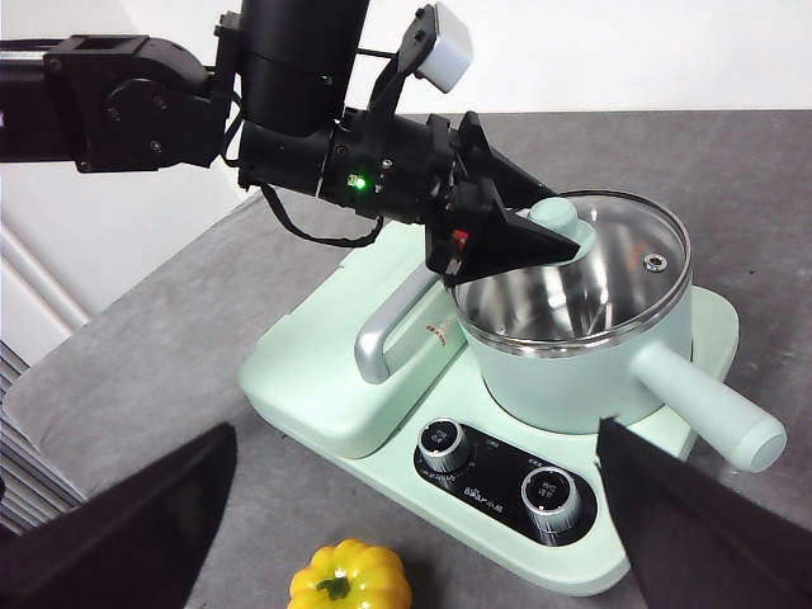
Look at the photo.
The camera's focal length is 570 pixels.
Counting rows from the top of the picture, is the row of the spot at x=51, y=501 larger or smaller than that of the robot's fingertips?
larger
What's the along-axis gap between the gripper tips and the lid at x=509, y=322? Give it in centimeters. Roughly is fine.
25 centimeters
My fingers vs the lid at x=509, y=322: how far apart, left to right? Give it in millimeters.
63 millimeters right
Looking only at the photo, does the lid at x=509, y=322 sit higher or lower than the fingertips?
higher
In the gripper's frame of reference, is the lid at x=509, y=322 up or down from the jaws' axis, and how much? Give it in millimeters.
81 millimeters down
